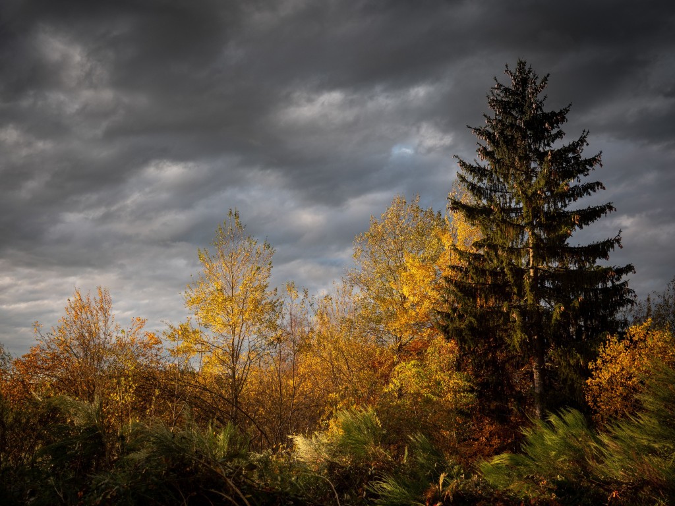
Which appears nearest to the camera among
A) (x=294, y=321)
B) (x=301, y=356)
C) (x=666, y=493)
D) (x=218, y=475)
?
(x=218, y=475)

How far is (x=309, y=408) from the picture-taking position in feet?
52.8

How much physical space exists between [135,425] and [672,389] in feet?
10.5

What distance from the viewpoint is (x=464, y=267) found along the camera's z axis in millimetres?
17094

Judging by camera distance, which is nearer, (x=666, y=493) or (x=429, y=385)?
(x=666, y=493)

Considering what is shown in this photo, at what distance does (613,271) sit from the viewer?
15078 millimetres

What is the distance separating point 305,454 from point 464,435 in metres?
14.3

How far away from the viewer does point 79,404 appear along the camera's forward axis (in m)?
2.69

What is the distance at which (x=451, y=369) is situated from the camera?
15164 millimetres

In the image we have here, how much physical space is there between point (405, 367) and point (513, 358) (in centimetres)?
505

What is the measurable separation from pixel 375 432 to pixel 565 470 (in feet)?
3.56

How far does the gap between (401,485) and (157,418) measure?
4.28 ft

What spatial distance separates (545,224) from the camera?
1612 centimetres

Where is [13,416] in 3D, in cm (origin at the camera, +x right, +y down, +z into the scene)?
(-249, 126, 343)

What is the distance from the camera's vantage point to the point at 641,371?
35.1ft

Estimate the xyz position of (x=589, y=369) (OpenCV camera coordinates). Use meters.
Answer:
(8.07, 3.72, 14.23)

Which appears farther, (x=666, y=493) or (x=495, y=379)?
(x=495, y=379)

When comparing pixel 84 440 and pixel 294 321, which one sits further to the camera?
pixel 294 321

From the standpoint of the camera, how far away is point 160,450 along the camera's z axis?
1.80 meters

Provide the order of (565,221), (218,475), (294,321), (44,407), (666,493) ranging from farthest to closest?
(565,221) > (294,321) > (44,407) > (666,493) > (218,475)

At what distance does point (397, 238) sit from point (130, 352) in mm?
14103

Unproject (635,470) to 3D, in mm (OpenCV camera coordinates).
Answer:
(1516, 1104, 2262)

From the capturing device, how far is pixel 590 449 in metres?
2.66
